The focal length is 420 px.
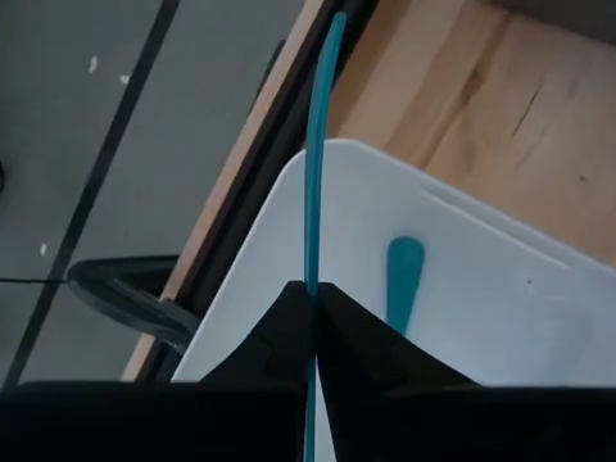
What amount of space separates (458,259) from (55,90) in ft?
5.742

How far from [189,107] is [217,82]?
121 millimetres

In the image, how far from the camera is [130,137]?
1366 millimetres

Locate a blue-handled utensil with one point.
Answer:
(311, 167)

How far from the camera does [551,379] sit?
19.0cm

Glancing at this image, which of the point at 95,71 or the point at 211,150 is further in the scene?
the point at 95,71

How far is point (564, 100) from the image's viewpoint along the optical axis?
0.192 meters

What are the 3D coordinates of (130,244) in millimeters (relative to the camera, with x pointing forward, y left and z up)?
(1356, 599, -46)

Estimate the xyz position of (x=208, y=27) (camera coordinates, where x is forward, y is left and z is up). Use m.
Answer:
(1.269, 0.310, 0.630)

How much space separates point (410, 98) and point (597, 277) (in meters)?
0.117

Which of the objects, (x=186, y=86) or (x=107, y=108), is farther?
(x=107, y=108)

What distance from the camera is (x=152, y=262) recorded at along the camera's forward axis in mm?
293

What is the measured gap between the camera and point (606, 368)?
18.3 cm

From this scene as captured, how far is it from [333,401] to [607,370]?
0.518ft

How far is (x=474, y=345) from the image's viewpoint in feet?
0.659

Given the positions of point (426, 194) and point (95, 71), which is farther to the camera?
point (95, 71)

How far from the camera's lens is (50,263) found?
149.1 centimetres

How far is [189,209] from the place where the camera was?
1274 mm
